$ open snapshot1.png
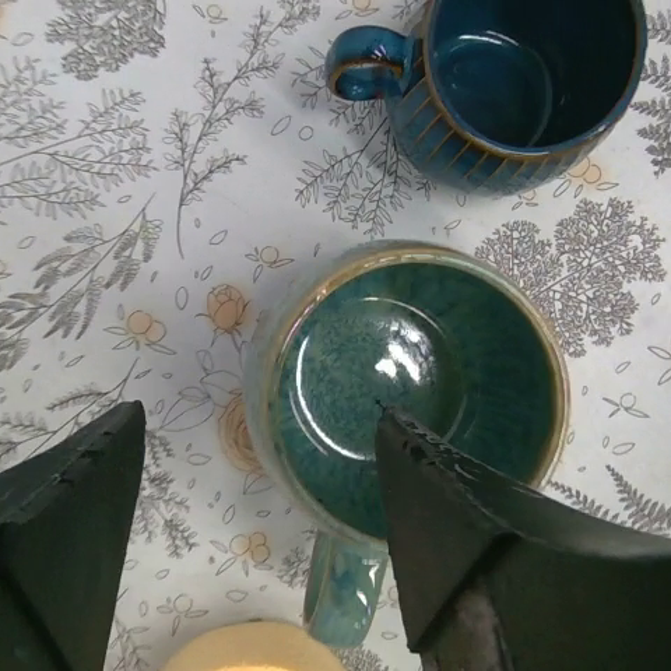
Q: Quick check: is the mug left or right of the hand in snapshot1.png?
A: right
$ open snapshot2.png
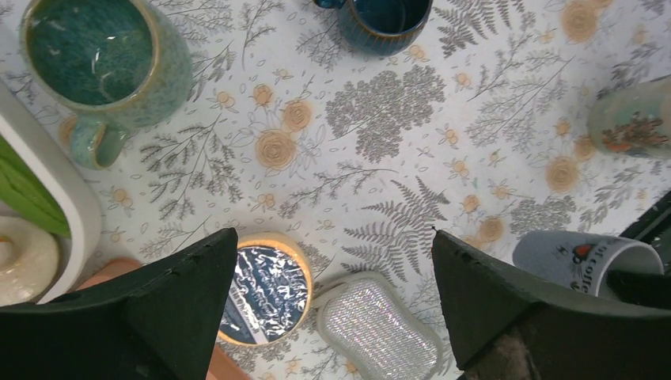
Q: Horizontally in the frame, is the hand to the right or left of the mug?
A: right
